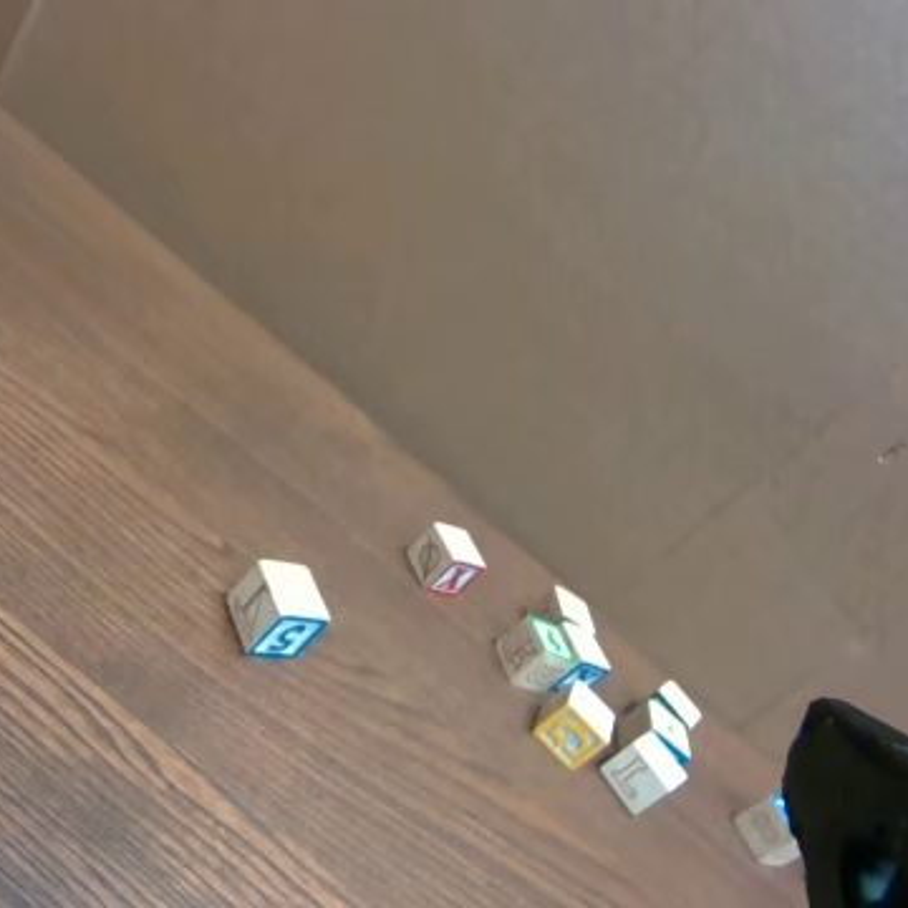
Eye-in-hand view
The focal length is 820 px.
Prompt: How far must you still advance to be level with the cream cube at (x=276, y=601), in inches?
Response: 8.4 inches

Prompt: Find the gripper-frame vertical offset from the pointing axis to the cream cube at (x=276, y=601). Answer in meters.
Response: 0.136 meters down

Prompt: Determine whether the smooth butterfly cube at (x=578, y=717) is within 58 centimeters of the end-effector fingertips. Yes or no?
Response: yes

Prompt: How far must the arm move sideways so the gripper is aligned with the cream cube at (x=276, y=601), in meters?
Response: 0.031 meters to the left

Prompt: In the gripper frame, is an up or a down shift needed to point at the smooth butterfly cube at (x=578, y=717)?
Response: down

